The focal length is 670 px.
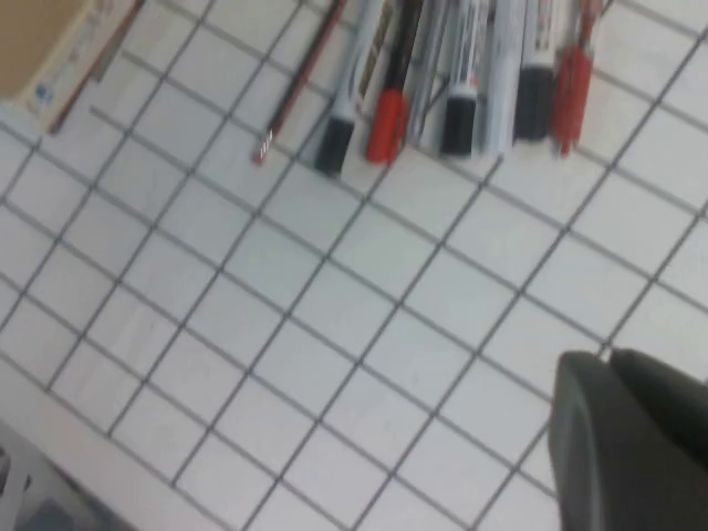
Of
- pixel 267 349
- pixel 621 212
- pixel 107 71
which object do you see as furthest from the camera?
pixel 107 71

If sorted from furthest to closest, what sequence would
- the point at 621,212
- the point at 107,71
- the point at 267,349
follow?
the point at 107,71
the point at 267,349
the point at 621,212

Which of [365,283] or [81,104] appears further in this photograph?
[81,104]

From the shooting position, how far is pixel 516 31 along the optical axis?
35.0 cm

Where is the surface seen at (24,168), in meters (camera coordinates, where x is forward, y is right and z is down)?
(0.417, -0.198, -0.065)

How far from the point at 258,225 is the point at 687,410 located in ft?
1.01

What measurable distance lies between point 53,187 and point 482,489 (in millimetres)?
304

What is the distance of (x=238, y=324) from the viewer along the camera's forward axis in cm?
37.8

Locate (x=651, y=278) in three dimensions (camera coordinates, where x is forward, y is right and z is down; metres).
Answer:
(0.331, 0.150, 0.003)

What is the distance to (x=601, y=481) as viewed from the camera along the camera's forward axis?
73 mm

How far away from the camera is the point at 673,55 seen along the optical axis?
33.7cm

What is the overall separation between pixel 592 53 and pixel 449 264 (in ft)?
0.42

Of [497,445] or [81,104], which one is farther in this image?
[81,104]

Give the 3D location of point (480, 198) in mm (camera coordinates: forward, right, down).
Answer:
(353, 71, -39)

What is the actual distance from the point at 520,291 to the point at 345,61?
0.523ft

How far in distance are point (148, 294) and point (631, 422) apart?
34.0 cm

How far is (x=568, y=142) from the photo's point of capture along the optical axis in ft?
1.11

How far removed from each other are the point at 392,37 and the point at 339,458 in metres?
0.23

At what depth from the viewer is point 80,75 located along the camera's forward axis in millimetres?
404

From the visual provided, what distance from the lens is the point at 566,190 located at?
0.34m

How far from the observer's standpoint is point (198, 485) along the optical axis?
14.79 inches

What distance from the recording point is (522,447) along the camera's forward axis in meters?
0.34

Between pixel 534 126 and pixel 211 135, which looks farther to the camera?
pixel 211 135
